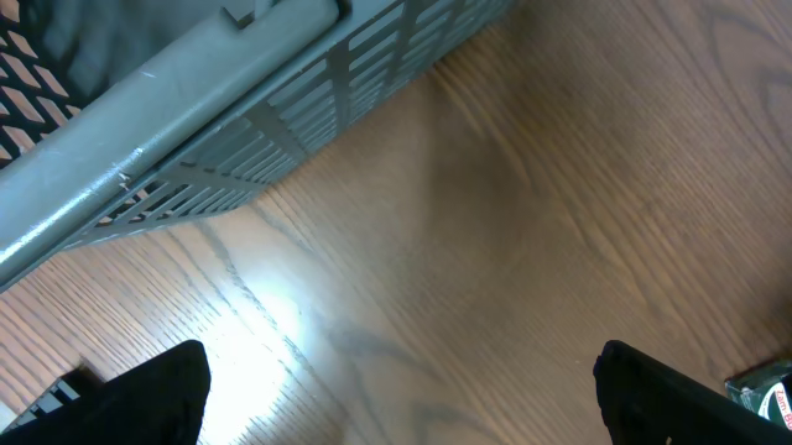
Check the distance from my fingertips to the grey basket at (215, 116). Answer in millimeters. Answer in JSON. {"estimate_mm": 90}
Check the distance from my fingertips to the green packet at (757, 389). Answer in millimeters. Answer in JSON. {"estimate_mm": 442}
